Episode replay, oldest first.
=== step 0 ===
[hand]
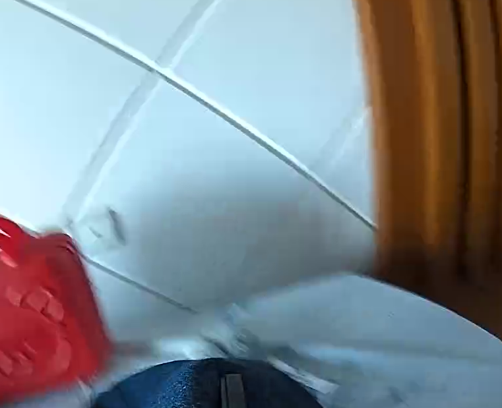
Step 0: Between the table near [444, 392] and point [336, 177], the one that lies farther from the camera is point [336, 177].
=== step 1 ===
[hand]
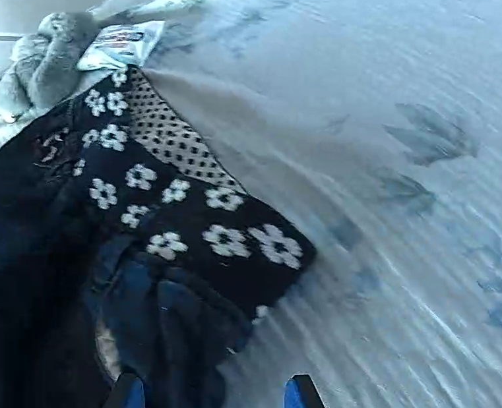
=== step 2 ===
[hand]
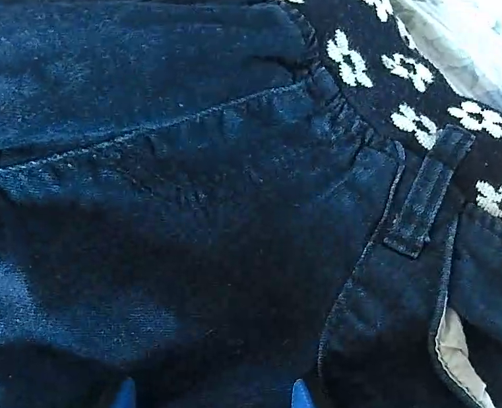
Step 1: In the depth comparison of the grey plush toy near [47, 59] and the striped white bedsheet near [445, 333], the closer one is the striped white bedsheet.
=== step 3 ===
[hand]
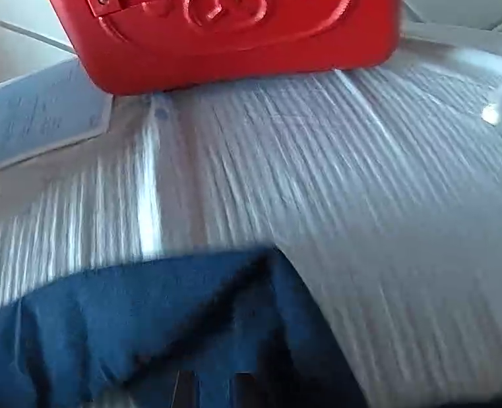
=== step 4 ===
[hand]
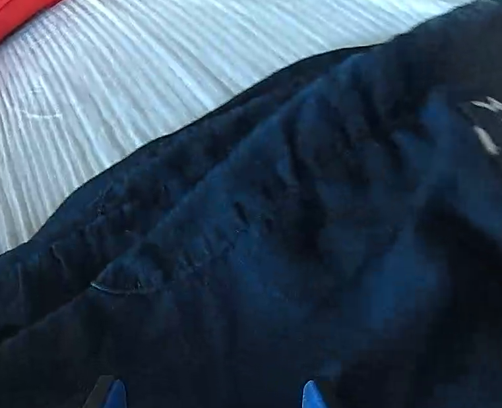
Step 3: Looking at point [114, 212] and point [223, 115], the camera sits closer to point [114, 212].
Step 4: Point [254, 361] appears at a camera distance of 0.156 m.
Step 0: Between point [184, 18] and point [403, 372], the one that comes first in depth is point [403, 372].
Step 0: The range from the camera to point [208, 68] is 0.782 m.
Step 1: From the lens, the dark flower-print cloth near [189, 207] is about 0.214 m away.
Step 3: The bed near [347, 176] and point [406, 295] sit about 0.097 m from each other.
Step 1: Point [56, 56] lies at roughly 0.397 m from the camera.
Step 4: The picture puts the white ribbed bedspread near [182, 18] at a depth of 0.299 m.
